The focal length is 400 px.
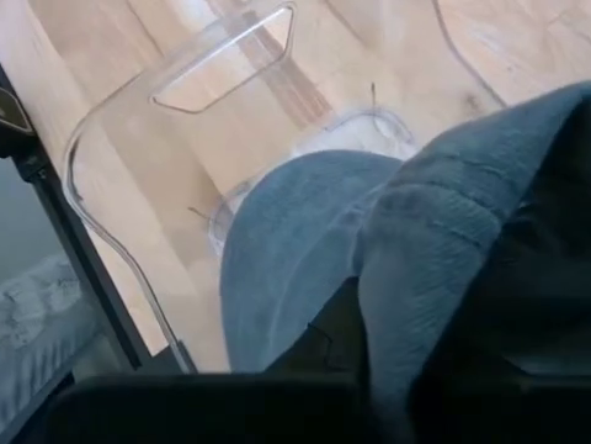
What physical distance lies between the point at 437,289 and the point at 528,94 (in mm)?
240

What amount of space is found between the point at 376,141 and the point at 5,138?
0.253 meters

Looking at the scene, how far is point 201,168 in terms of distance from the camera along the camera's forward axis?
27.8cm

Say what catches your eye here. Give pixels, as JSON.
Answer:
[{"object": "grey hat", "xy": [336, 234]}]

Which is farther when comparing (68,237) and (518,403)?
(68,237)

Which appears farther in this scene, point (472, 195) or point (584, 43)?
point (584, 43)

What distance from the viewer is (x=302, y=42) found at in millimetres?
282

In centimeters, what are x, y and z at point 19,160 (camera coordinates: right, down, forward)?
(-20.0, -4.4, 30.0)

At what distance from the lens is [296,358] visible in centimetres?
6.2

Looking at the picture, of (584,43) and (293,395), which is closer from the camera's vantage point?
(293,395)

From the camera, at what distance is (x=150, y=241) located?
0.275m

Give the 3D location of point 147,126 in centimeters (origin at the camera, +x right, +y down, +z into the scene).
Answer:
(-10.6, -6.9, 29.4)

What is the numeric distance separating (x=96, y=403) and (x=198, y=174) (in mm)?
252

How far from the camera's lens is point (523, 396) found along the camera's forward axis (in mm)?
34

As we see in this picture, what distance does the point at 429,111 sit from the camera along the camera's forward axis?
0.253 metres

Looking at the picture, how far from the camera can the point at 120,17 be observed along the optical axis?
31.9cm

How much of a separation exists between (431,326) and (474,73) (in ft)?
0.798

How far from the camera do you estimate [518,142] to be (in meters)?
0.065
